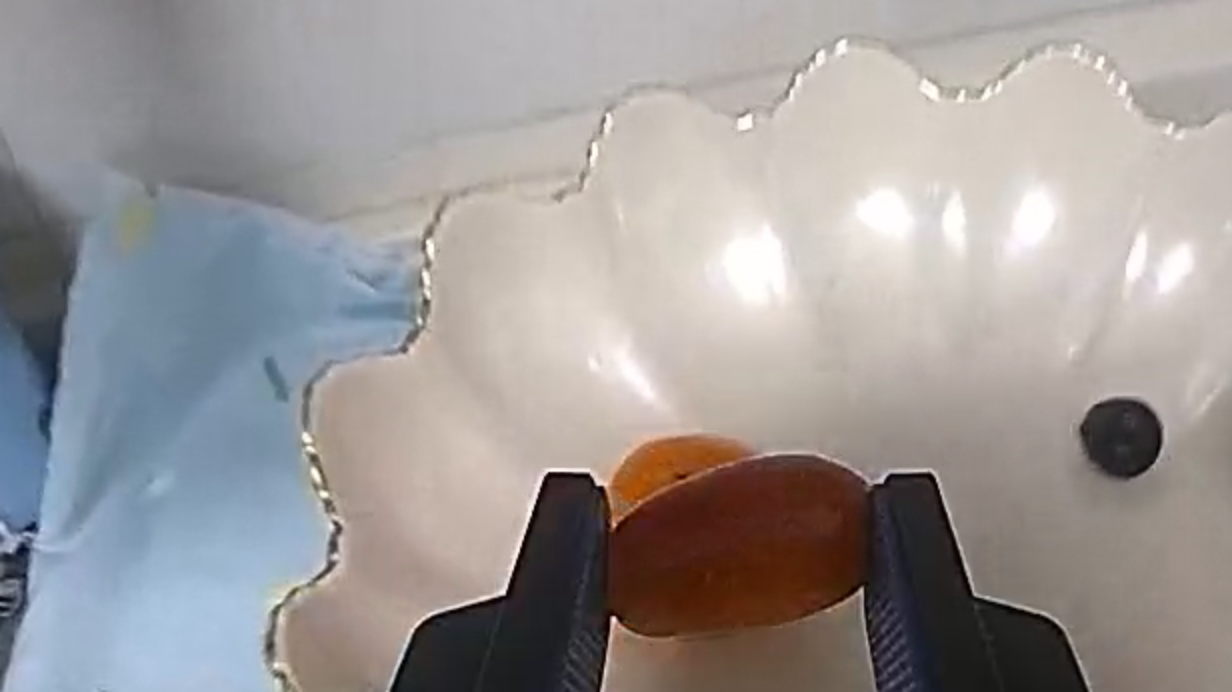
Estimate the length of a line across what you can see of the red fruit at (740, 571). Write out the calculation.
True size: about 1.7 cm
Edges: (729, 464), (747, 629)
Size in the image = sqrt((747 - 729)^2 + (629 - 464)^2) = 166 px
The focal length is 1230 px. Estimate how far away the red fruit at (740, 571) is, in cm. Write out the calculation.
Depth = focal length * true size / size in the image = 1230 * 1.7 / 166 = 12.6 cm
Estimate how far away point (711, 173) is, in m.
0.336
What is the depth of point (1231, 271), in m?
0.314
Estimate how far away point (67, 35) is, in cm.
29.0
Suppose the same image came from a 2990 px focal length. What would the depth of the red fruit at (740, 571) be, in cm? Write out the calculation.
Depth = focal length * true size / size in the image = 2990 * 1.7 / 166 = 30.6 cm
